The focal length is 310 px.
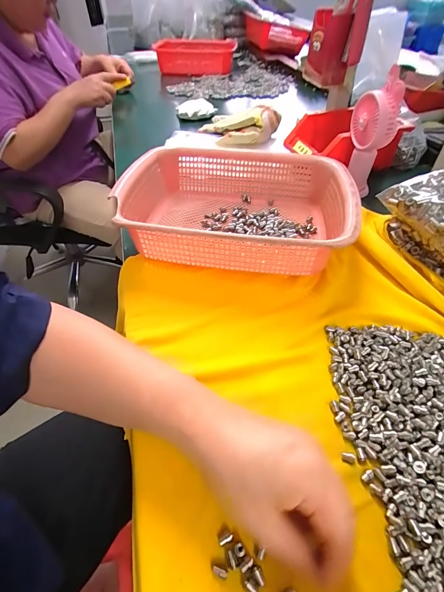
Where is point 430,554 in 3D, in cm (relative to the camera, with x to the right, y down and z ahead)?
(14.1, 17.5, 21.2)

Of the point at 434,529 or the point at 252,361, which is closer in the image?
the point at 434,529

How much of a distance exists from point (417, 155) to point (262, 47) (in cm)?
95.6

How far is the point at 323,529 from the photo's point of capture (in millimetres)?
180

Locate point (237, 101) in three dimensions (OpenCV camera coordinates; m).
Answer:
(0.047, -0.588, 0.943)

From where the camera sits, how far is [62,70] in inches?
36.46

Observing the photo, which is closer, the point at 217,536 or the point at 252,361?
the point at 217,536

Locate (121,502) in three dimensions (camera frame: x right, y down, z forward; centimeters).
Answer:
(-13.3, 27.3, 41.4)

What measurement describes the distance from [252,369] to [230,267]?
0.13 meters

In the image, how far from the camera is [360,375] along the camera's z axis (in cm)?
29.9

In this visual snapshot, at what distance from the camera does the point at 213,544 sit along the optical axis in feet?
0.72

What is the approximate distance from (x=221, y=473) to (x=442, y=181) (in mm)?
391

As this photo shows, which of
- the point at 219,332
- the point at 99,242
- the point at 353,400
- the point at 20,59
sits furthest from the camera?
the point at 99,242

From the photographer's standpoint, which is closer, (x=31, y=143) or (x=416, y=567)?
(x=416, y=567)

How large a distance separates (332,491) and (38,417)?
0.44 meters

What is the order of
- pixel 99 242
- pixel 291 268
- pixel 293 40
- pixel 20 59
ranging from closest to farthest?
pixel 291 268 < pixel 20 59 < pixel 99 242 < pixel 293 40

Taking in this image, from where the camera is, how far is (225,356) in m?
0.32

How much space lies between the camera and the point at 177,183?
506 millimetres

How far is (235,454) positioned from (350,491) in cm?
11.8

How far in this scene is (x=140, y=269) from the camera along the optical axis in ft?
1.31

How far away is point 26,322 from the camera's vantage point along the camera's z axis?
0.784ft

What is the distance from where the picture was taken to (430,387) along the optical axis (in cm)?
27.9

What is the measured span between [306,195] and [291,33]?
43.15 inches
